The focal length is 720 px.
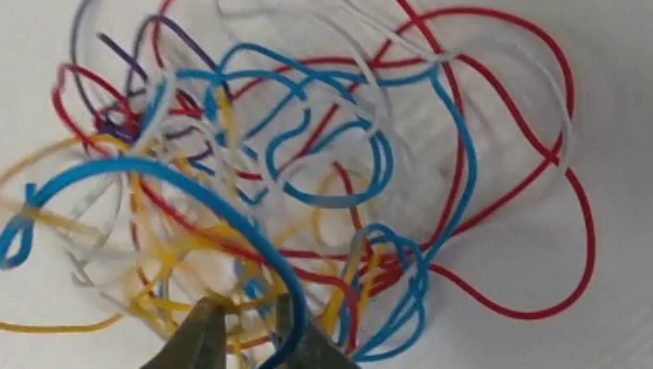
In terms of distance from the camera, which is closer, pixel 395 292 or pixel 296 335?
pixel 296 335

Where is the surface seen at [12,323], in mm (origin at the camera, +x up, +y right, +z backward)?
(-50, -113, -244)

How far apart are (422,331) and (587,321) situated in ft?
0.14

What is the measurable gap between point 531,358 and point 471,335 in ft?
0.06

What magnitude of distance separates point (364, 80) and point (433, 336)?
76mm

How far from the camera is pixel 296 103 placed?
21.2 cm

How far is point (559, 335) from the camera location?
7.74 inches

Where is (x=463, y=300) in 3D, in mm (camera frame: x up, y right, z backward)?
(-33, 38, -203)

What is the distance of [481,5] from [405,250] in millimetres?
69

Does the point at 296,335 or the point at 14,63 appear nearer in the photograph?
the point at 296,335

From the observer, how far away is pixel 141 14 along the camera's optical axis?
224mm

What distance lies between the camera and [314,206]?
0.21m

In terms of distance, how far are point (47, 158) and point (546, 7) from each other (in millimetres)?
162

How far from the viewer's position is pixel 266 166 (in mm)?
215

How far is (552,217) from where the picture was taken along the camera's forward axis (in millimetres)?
196

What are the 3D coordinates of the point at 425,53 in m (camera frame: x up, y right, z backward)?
(0.036, 0.027, -0.202)

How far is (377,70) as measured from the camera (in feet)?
0.68

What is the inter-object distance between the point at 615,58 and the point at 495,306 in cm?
7.1

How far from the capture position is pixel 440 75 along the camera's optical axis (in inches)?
7.94

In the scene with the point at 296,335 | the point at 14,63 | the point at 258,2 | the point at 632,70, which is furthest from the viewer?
the point at 14,63

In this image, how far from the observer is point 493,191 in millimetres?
199

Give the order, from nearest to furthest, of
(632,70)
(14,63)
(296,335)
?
1. (296,335)
2. (632,70)
3. (14,63)

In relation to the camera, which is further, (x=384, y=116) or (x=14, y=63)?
(x=14, y=63)
